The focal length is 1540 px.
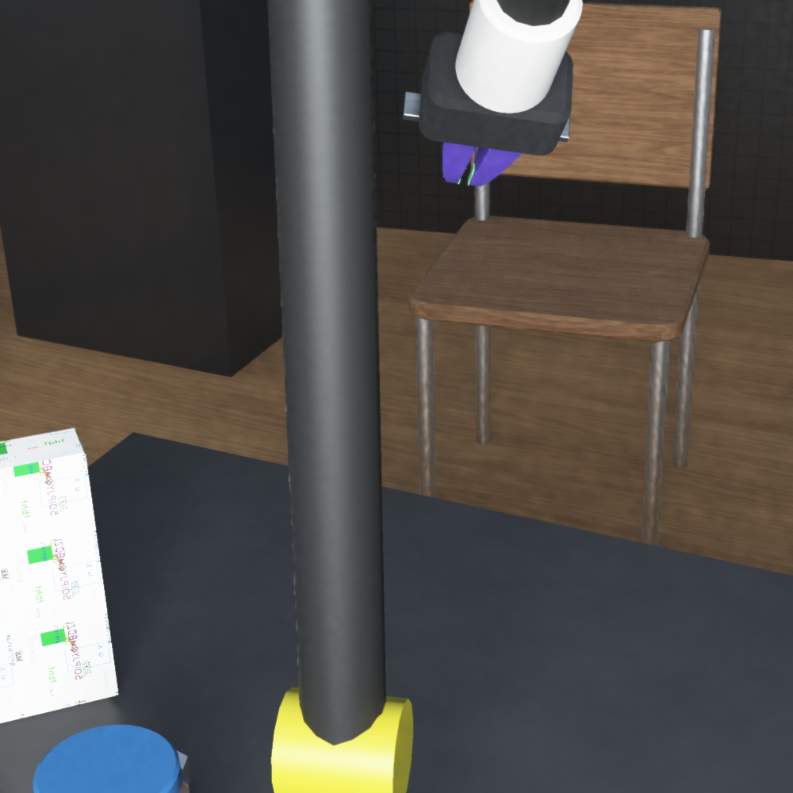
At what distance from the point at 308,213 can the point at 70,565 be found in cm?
46.9

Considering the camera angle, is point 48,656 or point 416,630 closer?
point 48,656

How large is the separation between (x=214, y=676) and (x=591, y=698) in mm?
262

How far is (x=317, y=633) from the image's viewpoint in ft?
2.261

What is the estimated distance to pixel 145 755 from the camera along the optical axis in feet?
2.728

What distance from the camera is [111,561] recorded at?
1217mm

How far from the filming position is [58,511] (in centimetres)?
98.8

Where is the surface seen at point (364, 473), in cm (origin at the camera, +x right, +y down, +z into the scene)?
(-1.4, 3.3, 66.1)

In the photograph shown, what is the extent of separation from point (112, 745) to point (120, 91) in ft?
7.948

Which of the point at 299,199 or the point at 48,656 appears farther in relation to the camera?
the point at 48,656

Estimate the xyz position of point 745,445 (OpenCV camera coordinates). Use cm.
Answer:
(66.8, 9.3, 295.6)

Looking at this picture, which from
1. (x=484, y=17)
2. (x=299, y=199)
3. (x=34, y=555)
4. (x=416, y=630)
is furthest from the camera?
(x=416, y=630)

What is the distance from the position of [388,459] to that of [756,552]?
721 millimetres

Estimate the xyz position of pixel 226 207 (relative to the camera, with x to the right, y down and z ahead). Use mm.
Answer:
(-346, -385, 3140)

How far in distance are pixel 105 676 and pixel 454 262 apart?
1.633 meters

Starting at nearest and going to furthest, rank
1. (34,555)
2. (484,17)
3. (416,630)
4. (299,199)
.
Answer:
(299,199)
(484,17)
(34,555)
(416,630)

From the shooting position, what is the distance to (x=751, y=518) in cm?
272.1

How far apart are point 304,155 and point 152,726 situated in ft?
1.795

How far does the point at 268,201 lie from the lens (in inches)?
129.58

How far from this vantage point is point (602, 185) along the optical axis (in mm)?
3830

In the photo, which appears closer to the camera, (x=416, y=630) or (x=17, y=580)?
(x=17, y=580)

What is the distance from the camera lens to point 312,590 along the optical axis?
0.681 m

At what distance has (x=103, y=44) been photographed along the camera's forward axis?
306.0cm
